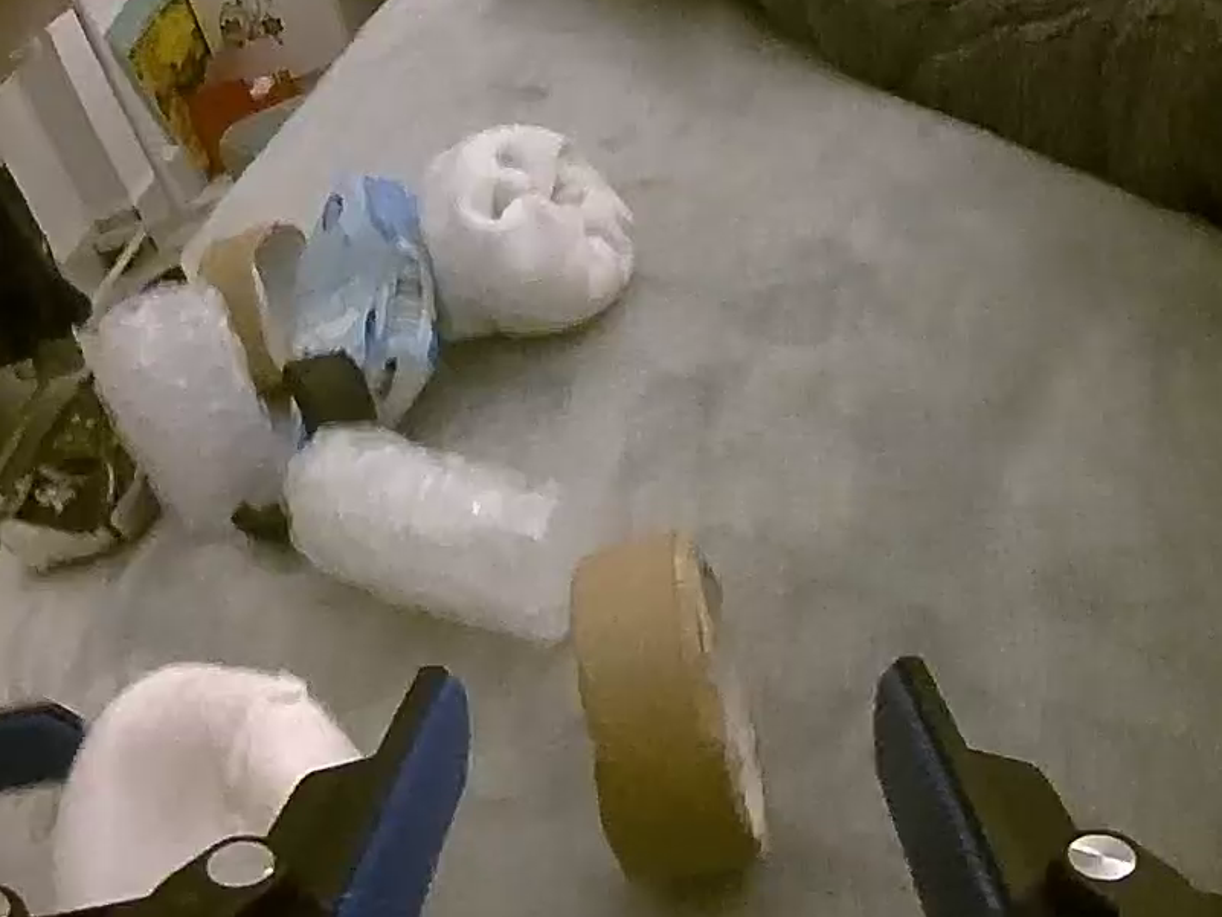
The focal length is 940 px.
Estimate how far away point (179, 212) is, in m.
1.42
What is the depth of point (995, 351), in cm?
21.0
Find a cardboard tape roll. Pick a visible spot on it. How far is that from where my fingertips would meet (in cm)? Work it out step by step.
Where the fingertips would meet: at (679, 692), depth ≈ 12.9 cm
Cardboard tape roll: at (667, 711), depth ≈ 11.8 cm
Ahead = object depth − fingertip depth = 11.8 − 12.9 = -1.1 cm
Right of the fingertips ≈ -0.2 cm
Down from the fingertips ≈ 0.0 cm
Straight-line distance = √(ahead² + right² + down²) = √((-1.1)² + (-0.2)² + 0.0²) = 1.1 cm
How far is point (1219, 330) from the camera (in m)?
0.20
